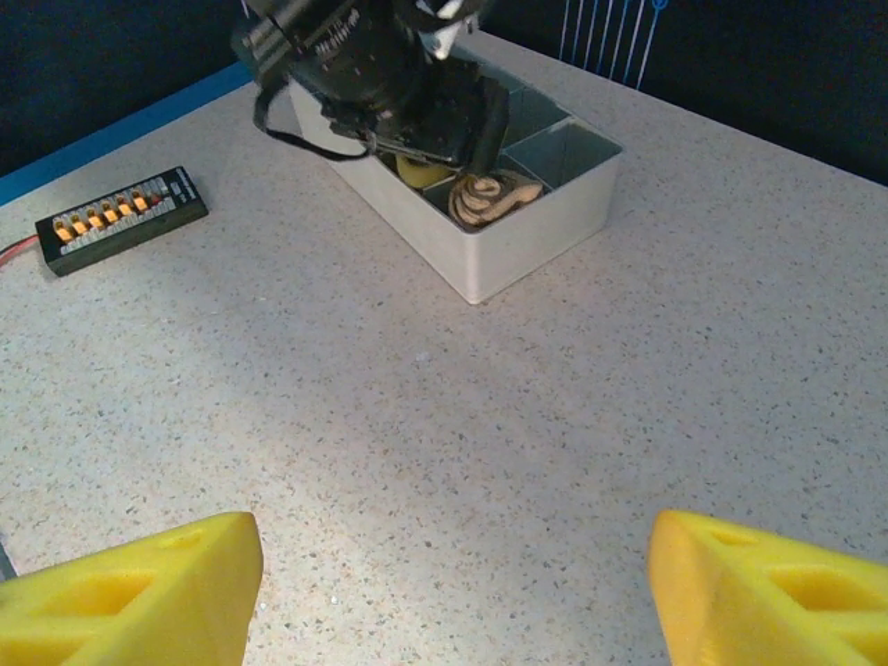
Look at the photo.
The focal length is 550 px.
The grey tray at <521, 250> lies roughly 347 millimetres from the fingertips.
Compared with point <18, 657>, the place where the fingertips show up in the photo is higher.
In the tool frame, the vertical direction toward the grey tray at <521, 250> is down.
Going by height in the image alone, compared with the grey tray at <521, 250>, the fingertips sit lower.
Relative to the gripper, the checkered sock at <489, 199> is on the right.
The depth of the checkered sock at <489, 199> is 381 millimetres.
